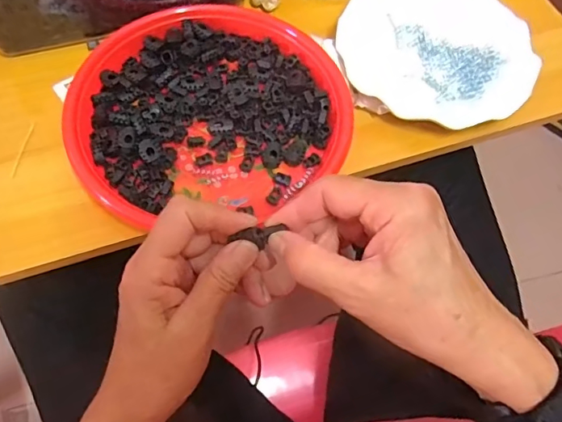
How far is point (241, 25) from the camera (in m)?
0.421
